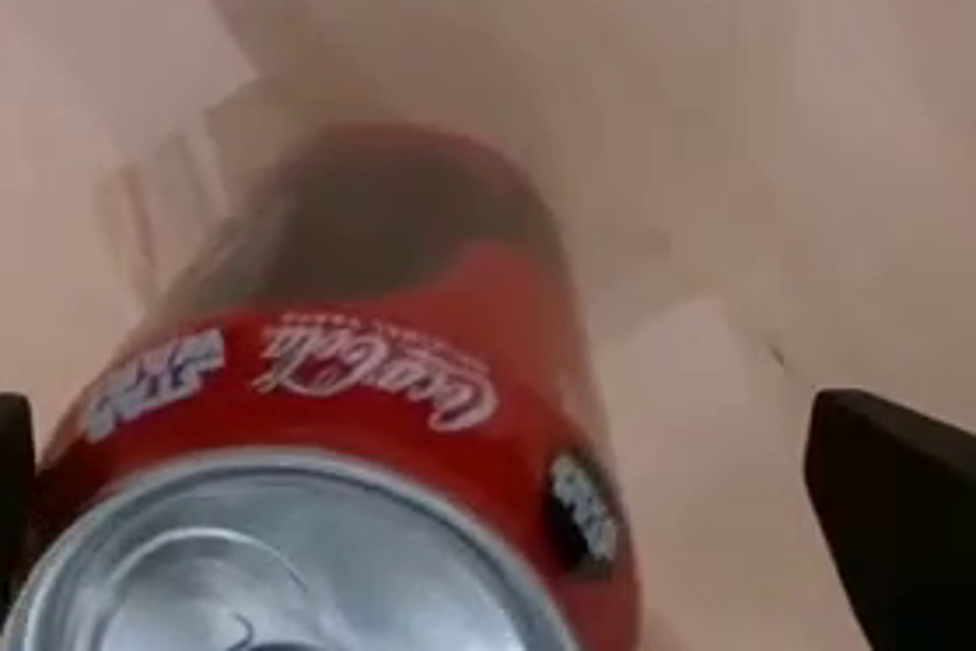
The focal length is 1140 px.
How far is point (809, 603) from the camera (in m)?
0.223
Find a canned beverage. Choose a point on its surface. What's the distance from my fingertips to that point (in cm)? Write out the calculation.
Where the fingertips would meet: at (435, 432), depth ≈ 10.9 cm
Canned beverage: at (323, 638), depth ≈ 9.5 cm
Ahead = object depth − fingertip depth = 9.5 − 10.9 = -1.4 cm
Right of the fingertips ≈ -1.1 cm
Down from the fingertips ≈ 1.5 cm
Total distance = √(ahead² + right² + down²) = √((-1.4)² + (-1.1)² + 1.5²) = 2.3 cm
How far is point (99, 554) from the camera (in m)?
0.096
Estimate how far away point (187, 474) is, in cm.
9.3
